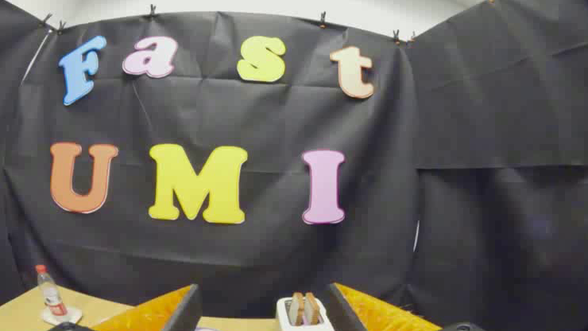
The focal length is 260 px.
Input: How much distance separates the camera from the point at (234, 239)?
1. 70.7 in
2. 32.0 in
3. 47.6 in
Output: 2. 32.0 in
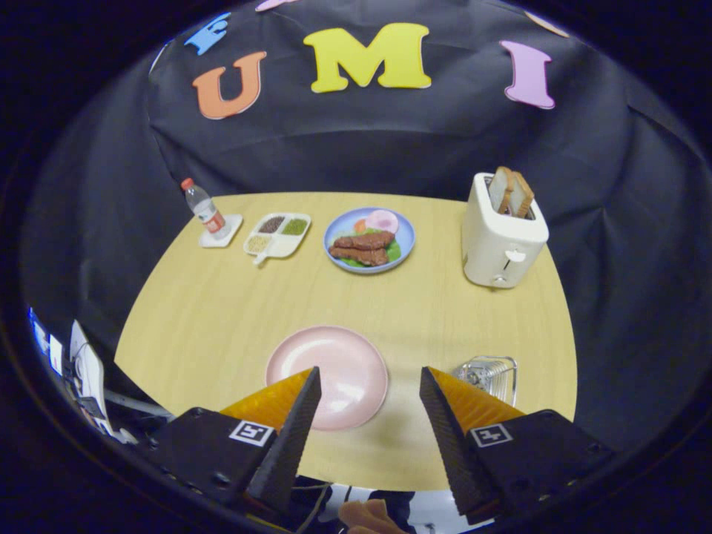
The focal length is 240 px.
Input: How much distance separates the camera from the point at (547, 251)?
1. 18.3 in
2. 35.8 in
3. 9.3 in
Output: 1. 18.3 in
